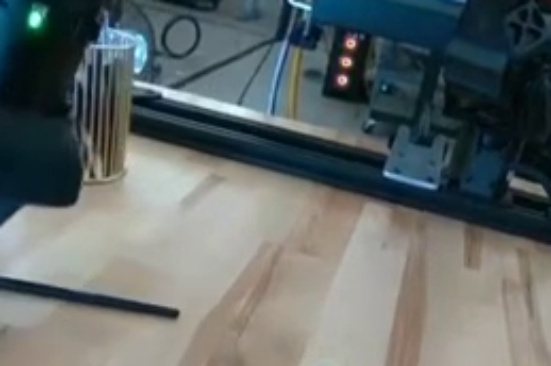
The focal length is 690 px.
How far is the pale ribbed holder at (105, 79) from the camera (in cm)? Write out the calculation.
Real span: about 11.5 cm
Opposite edges: (95, 182), (109, 28)
Apparent span = sqrt((109 - 95)^2 + (182 - 28)^2) = 155 px
Distance = focal length * real span / apparent span = 690 * 11.5 / 155 = 51.2 cm
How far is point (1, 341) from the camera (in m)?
0.33
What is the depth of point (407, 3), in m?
0.84
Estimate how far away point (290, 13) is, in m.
0.98
